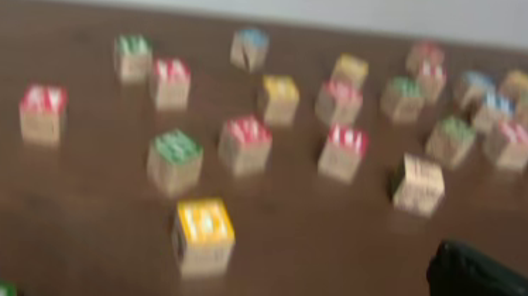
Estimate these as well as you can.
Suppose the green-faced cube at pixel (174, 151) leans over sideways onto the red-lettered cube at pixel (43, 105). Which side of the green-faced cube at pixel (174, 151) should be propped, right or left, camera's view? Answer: left
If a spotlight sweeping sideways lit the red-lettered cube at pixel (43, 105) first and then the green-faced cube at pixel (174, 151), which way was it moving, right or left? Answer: right
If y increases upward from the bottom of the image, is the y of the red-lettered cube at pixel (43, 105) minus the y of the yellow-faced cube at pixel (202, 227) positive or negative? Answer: positive
